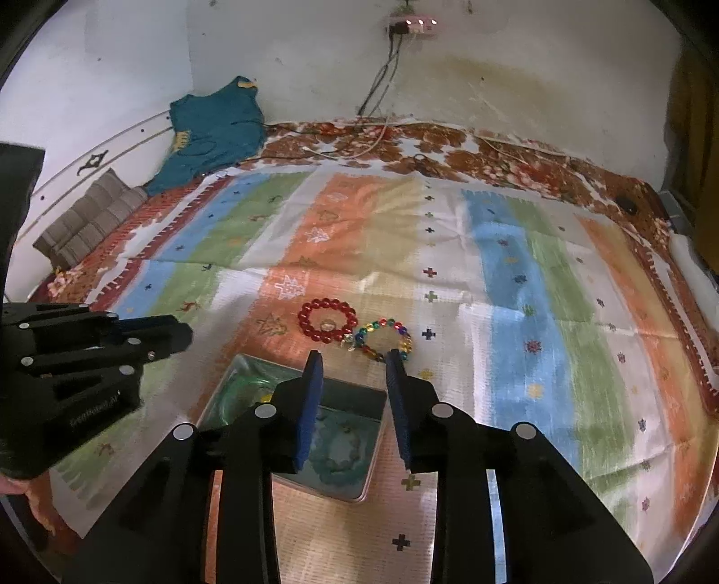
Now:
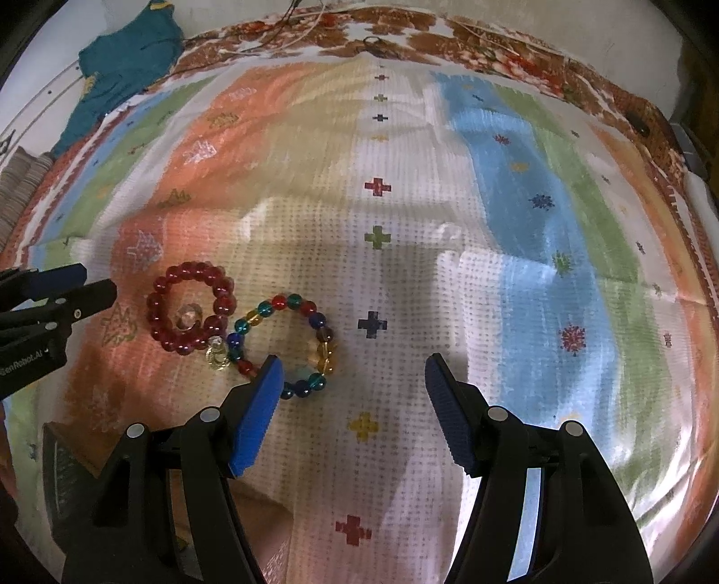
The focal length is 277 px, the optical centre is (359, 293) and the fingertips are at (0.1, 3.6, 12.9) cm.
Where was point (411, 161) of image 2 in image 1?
[447, 259]
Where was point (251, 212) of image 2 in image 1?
[366, 278]
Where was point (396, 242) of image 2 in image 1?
[439, 299]
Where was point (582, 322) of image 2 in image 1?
[539, 338]
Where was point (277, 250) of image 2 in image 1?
[380, 299]
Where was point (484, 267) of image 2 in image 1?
[482, 311]
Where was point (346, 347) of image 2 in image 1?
[416, 342]
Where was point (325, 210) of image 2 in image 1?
[405, 281]
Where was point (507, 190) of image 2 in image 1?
[500, 274]
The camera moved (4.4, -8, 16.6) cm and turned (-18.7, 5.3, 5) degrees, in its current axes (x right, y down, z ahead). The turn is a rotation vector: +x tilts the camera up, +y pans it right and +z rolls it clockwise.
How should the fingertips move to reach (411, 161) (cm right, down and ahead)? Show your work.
Same point in image 1: (447, 259)
Lens distortion: small
Corrected for the turn = (447, 259) rotated by (18.7, -5.3, -5) degrees = (419, 155)
Parallax in x = 419 − 411 = 8 px, too small to triangulate
Estimated depth ≈ 21.1 cm
Right of the camera ≈ 4.4 cm
Down from the camera ≈ -11.1 cm
Offset = (right, down, depth) − fingertips = (4.4, -11.1, 21.1) − (0.1, 3.6, 12.9) = (4.3, -14.7, 8.2) cm
Would the fingertips close on that exact spot? no
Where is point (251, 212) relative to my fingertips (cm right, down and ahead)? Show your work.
Same point in image 1: (366, 278)
Lens distortion: too large to triangulate
Estimated depth ≈ 18.0 cm
Right of the camera ≈ -7.6 cm
Down from the camera ≈ -5.7 cm
Offset = (right, down, depth) − fingertips = (-7.6, -5.7, 18.0) − (0.1, 3.6, 12.9) = (-7.7, -9.3, 5.1) cm
Would the fingertips close on that exact spot? no
